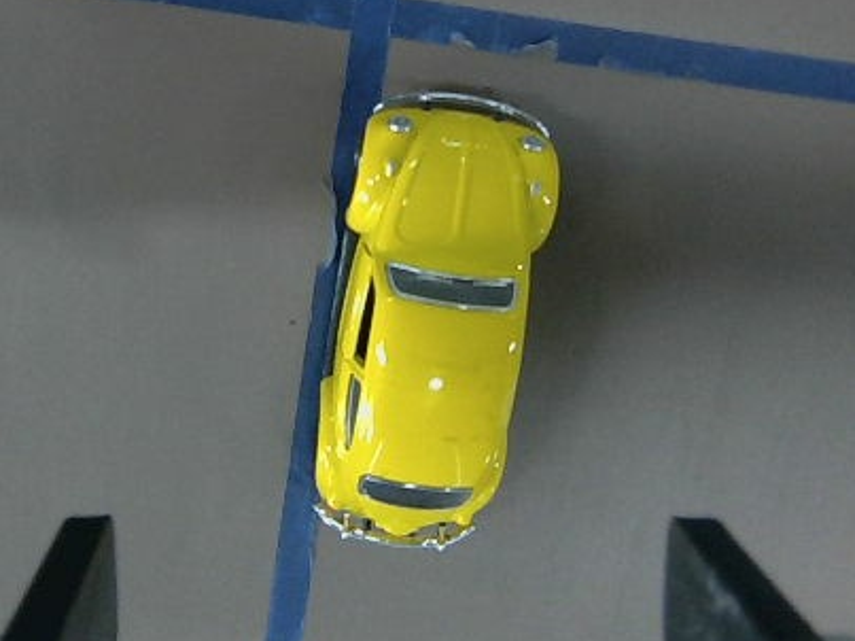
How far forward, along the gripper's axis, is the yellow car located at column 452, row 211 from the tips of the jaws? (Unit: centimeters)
6.6 centimeters
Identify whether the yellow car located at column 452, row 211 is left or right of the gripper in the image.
Right
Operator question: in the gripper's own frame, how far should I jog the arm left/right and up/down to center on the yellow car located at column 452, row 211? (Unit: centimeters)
Right by 1.9 centimeters, up by 4.7 centimeters
